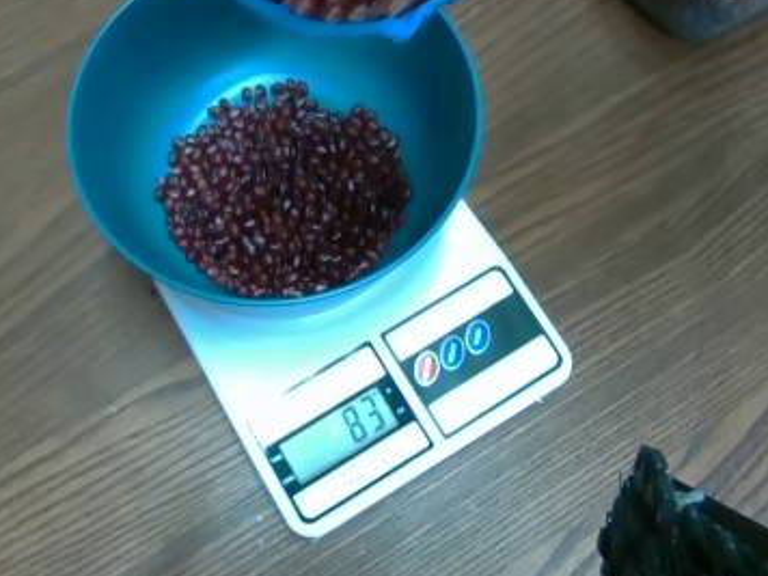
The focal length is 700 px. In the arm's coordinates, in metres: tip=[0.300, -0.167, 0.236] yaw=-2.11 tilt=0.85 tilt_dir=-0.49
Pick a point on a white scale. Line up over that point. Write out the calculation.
White scale: pixel (367, 380)
Going straight down, the gripper lands at: (315, 532)
Offset right in the image: about 0.025 m
Offset up in the image: about 0.065 m
Image right, in the arm's axes = (cos(yaw), sin(yaw)) = (cos(-2.11), sin(-2.11)) = (-0.513, -0.858)
Image up, in the arm's axes = (-sin(yaw), cos(yaw)) = (0.858, -0.513)
Move = offset right * image right + offset up * image up = 0.025 * (-0.513, -0.858) + 0.065 * (0.858, -0.513) = (0.043, -0.055) m
New position = tip + move = (0.300, -0.167) + (0.043, -0.055) = (0.343, -0.222) m
Length of the move = sqrt(0.043^2 + (-0.055)^2) = 0.070 m
Lined up already (within 0.02 m)? 0.070 >= 0.02, so no
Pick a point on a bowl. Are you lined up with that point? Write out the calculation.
Bowl: pixel (186, 48)
Going straight down, the gripper lands at: (315, 532)
Offset right in the image: about -0.057 m
Offset up in the image: about 0.210 m
Image right, in the arm's axes = (cos(yaw), sin(yaw)) = (cos(-2.11), sin(-2.11)) = (-0.513, -0.858)
Image up, in the arm's axes = (-sin(yaw), cos(yaw)) = (0.858, -0.513)
Move = offset right * image right + offset up * image up = -0.057 * (-0.513, -0.858) + 0.210 * (0.858, -0.513) = (0.209, -0.059) m
New position = tip + move = (0.300, -0.167) + (0.209, -0.059) = (0.509, -0.226) m
Length of the move = sqrt(0.209^2 + (-0.059)^2) = 0.217 m
Lined up (within 0.02 m)? 0.217 >= 0.02, so no
